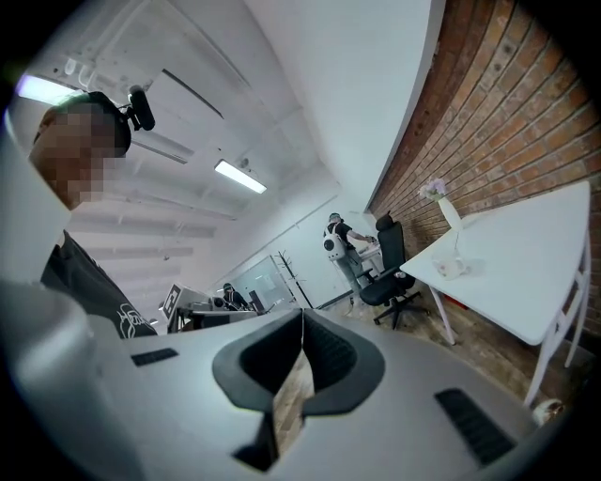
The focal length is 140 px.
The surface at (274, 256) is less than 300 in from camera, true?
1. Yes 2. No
1
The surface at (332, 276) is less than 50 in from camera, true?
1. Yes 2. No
2
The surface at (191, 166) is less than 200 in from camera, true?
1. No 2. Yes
2
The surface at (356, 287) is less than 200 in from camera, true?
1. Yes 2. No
1
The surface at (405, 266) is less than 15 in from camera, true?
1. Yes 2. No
2
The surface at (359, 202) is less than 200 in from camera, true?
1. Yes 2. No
1
